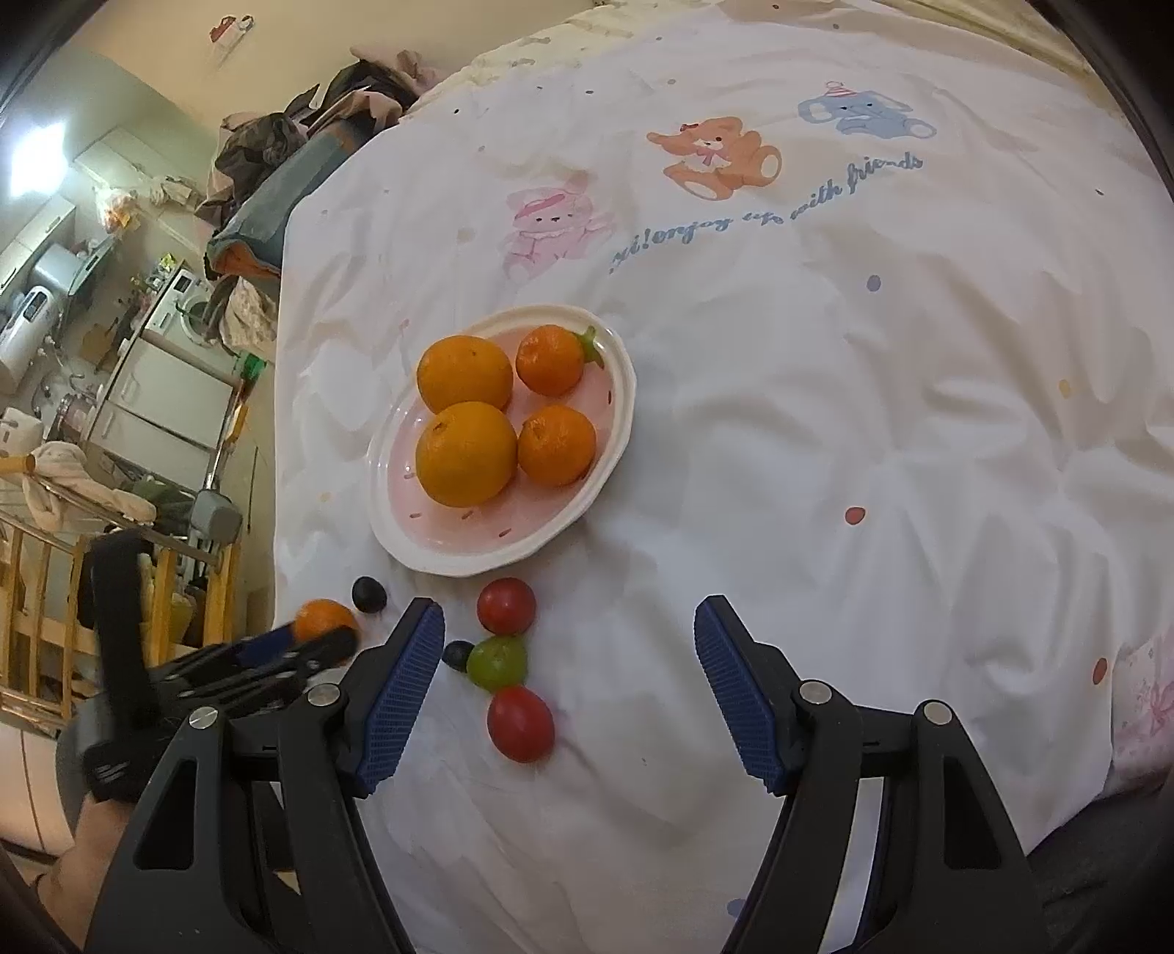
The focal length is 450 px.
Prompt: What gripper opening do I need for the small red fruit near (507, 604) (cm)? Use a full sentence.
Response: The small red fruit near (507, 604) has a width of 3.1 cm.

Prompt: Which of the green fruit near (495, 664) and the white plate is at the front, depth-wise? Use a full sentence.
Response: Between the green fruit near (495, 664) and the white plate, the one more in the foreground is the green fruit.

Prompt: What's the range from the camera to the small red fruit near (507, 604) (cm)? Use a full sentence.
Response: Seen from the camera, the small red fruit near (507, 604) lies at a depth of 22.4 cm.

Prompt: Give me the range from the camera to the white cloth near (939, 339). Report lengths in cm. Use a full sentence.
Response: Seen from the camera, the white cloth near (939, 339) lies at a depth of 16.7 cm.

